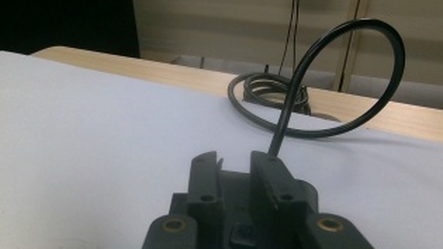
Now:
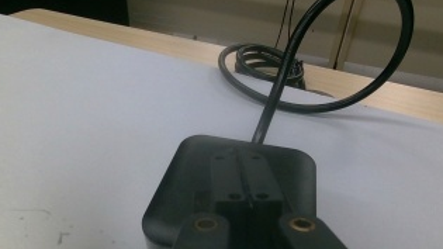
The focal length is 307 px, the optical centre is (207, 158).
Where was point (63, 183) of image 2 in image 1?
[93, 215]
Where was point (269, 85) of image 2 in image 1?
[276, 112]
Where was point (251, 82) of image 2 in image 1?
[258, 110]
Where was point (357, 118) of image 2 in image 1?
[361, 141]
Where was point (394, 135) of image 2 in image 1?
[396, 156]
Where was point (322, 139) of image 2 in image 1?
[328, 164]
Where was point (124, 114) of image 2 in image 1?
[143, 147]
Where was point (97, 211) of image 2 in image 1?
[125, 240]
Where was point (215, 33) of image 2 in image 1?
[222, 54]
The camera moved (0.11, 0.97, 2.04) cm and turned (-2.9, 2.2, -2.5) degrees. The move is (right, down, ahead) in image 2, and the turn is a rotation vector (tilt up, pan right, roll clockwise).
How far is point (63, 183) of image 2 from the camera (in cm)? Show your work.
In image 1: (93, 215)
Lens distortion: small
Without the rotation = (93, 215) rotated by (2.9, -2.2, 2.5) degrees = (78, 195)
Disparity in x = 78 - 63 = 15 px
Pixels from centre = 78 - 207 = -129 px
Depth = (focal length * move right - pixels from centre * move ahead) / disparity = (307 * 0.11 - (-129) * 2.04) / 15 = (33.77 - (-263.16)) / 15 = 296.93 / 15 = 19.8 cm
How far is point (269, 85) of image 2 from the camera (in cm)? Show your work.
In image 1: (276, 112)
Lens distortion: small
Without the rotation = (276, 112) rotated by (2.9, -2.2, 2.5) degrees = (267, 99)
Disparity in y = 99 - 85 = 14 px
Pixels from centre = 99 - 158 = -59 px
Depth = (focal length * move down - pixels from centre * move ahead) / disparity = (307 * 0.97 - (-59) * 2.04) / 14 = (297.79 - (-120.36)) / 14 = 418.15 / 14 = 29.9 cm
